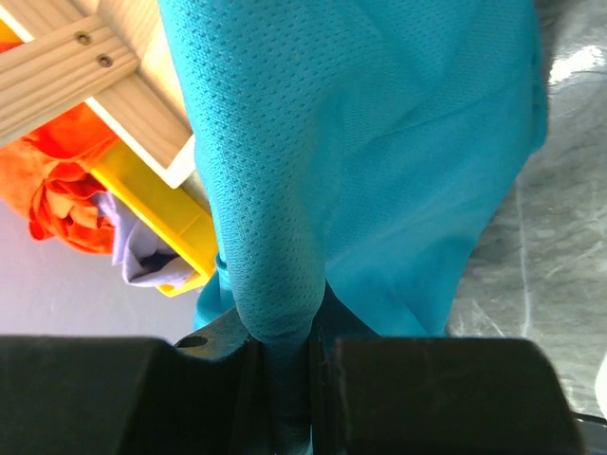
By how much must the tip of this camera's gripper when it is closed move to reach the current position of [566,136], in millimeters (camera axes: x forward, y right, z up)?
(25, 126, 60)

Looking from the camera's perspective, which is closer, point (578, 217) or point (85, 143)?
point (578, 217)

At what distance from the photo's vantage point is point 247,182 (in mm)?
67

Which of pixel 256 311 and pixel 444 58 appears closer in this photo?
pixel 256 311

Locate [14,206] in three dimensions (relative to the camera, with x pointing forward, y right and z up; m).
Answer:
(0.516, -0.415, 0.027)

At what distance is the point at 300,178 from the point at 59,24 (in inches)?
12.85

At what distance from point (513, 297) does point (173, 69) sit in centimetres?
31.0

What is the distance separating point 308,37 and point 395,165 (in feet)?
0.240

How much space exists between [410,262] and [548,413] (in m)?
0.155

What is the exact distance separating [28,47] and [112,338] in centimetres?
31.9

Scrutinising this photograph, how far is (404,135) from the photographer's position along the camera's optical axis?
0.418 ft

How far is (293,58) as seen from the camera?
6.4 cm

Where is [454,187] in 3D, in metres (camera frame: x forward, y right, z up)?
(0.164, 0.063, 0.017)

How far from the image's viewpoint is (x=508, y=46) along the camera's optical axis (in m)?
0.133

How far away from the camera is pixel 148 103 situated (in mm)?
319

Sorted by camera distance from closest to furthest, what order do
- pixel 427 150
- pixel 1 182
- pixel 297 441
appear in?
1. pixel 297 441
2. pixel 427 150
3. pixel 1 182

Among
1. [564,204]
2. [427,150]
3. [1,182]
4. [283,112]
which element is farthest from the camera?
[1,182]

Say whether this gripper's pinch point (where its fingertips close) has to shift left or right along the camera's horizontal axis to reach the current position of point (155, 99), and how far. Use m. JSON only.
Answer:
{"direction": "left", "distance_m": 0.130}

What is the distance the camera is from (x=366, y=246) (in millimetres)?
142

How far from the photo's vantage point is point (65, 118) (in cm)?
35.8

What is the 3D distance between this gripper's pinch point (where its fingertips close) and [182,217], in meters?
0.311

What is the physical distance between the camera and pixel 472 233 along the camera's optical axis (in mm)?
216

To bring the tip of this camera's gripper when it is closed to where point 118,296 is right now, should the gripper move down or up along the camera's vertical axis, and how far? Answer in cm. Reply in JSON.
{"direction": "down", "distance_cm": 11.7}

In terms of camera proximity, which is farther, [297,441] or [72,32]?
[72,32]

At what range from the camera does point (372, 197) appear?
13.0 cm

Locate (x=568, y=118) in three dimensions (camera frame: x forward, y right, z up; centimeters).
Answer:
(16.8, 11.7, 4.9)
